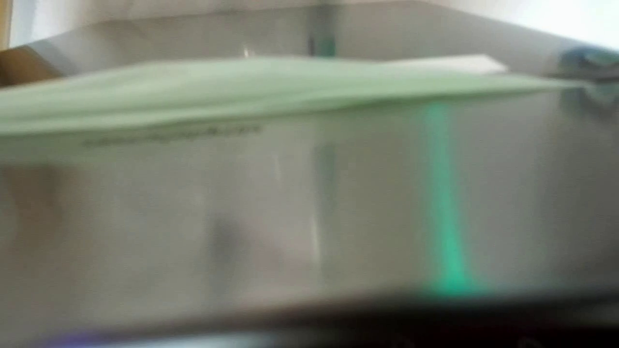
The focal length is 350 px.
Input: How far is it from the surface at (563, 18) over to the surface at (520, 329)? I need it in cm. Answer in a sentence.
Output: The segment joining the surface at (563, 18) and the surface at (520, 329) has a length of 22.4 cm.
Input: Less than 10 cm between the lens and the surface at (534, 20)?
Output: nope
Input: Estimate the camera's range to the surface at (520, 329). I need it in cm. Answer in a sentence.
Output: From where the picture was taken, the surface at (520, 329) is about 7.3 cm away.
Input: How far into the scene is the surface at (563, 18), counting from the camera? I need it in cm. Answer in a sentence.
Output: The distance between the lens and the surface at (563, 18) is 21.8 cm.
